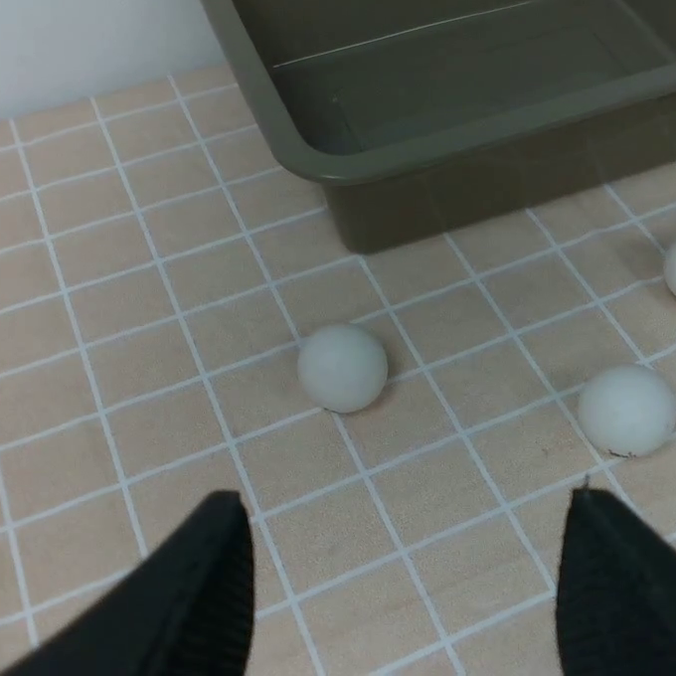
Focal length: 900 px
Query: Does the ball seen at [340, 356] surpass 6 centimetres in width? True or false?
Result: false
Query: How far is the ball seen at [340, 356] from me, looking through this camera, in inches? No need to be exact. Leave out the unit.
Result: 15
